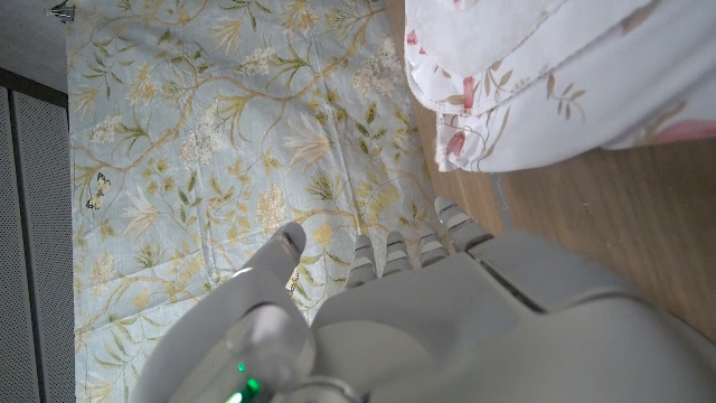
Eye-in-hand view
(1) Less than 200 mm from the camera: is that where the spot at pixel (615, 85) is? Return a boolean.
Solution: true
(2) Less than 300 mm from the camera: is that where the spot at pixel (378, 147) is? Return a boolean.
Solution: false
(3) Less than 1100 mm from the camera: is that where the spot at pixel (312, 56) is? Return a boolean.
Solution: true
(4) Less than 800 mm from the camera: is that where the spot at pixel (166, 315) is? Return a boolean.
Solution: true
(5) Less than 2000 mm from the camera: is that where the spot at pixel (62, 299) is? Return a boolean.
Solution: true
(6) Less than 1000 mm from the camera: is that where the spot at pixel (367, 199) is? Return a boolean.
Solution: true
